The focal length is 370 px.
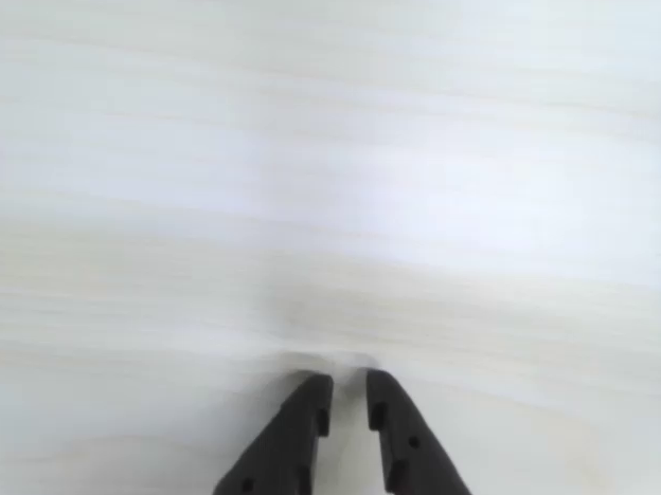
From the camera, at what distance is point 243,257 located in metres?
0.118

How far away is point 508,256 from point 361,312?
51mm

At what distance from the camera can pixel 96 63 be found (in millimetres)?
117

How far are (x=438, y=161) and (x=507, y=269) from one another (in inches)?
1.64

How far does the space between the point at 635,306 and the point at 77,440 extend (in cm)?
18.8

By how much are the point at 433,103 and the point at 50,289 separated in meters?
0.138

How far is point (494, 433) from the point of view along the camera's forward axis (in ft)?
0.397

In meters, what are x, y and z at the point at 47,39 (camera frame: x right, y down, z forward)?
(-0.093, -0.069, 0.117)

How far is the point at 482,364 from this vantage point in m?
0.122

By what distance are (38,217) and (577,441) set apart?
0.625ft

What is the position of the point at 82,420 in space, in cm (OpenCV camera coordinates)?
(-8.1, 5.6, 11.0)

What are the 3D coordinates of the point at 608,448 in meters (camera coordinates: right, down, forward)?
(0.092, 0.067, 0.124)

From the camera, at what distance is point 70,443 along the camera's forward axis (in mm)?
110

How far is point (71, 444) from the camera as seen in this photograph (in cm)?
11.0

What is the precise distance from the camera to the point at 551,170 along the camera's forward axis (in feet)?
0.419

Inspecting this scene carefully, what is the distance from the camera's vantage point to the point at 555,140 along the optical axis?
0.422 feet

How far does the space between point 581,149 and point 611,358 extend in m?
0.069

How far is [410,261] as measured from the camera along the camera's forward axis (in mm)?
122
